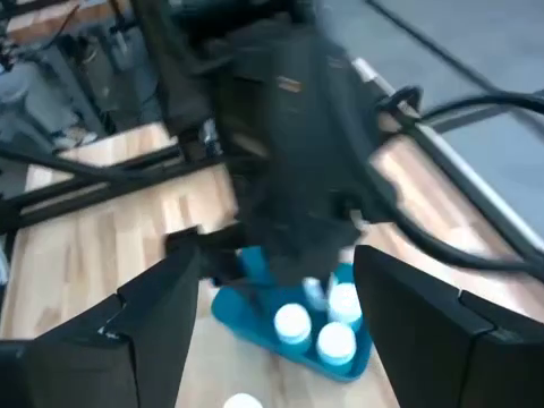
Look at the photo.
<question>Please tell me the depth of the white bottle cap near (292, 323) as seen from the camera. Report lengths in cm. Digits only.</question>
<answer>40.8</answer>
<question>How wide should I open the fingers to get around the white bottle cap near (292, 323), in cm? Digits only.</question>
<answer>4.0</answer>
